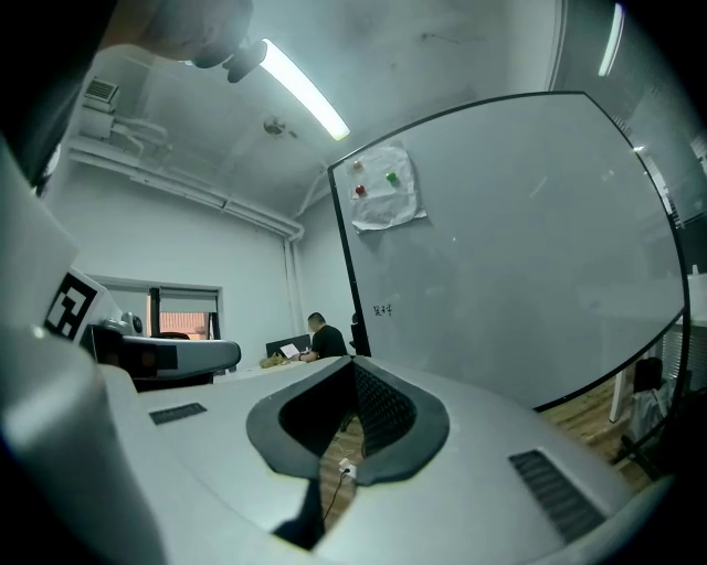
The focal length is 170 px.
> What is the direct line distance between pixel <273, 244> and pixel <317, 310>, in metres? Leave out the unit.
1.43
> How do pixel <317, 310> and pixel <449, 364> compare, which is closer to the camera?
pixel <449, 364>
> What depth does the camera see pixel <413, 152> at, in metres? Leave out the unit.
0.40
